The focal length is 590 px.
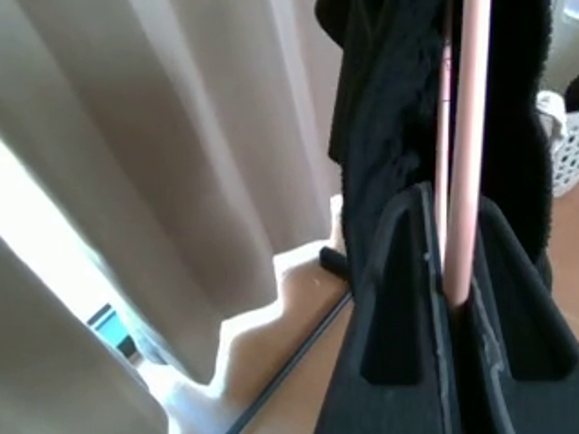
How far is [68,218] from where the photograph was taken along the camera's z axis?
782mm

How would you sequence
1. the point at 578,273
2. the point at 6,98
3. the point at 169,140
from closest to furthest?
the point at 6,98, the point at 169,140, the point at 578,273

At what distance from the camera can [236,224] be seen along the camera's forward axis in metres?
1.08

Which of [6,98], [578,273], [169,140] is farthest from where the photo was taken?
[578,273]

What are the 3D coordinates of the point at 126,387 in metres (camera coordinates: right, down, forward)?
(-0.259, 0.279, 1.018)

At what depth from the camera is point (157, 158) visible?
0.89m

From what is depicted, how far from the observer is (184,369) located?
44.31 inches

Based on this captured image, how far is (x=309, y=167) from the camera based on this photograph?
3.784 ft

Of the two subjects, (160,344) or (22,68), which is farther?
(160,344)

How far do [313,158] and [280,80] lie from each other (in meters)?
0.21

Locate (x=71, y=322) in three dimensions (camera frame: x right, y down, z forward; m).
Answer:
(-0.291, 0.145, 0.870)

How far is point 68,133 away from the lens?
76.4cm

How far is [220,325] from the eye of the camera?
1.22 meters

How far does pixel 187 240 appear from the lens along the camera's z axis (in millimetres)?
1028

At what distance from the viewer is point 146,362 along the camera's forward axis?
1251mm

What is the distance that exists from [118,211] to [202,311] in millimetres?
346

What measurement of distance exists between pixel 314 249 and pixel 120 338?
433 mm

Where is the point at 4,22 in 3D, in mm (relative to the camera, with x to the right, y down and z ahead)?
(-285, -198, 670)

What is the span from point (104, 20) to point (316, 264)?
2.418 ft

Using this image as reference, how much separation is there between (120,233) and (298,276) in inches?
20.82

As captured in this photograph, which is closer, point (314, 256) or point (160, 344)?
point (160, 344)

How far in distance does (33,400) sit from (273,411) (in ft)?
1.40
